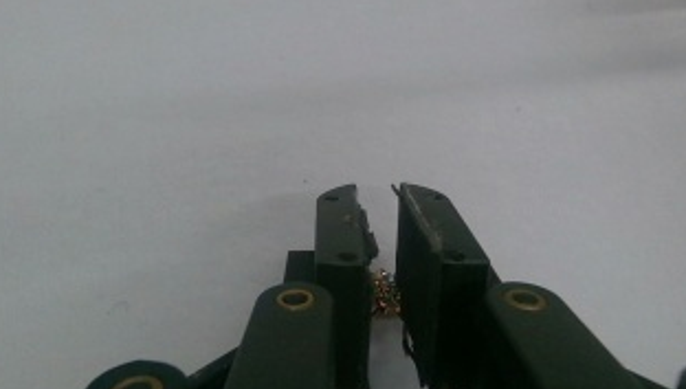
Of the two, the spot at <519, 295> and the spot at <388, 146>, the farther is the spot at <388, 146>.
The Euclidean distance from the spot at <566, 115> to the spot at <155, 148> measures 4.7 inches.
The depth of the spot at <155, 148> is 4.8 inches.
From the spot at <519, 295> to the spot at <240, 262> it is 2.5 inches.
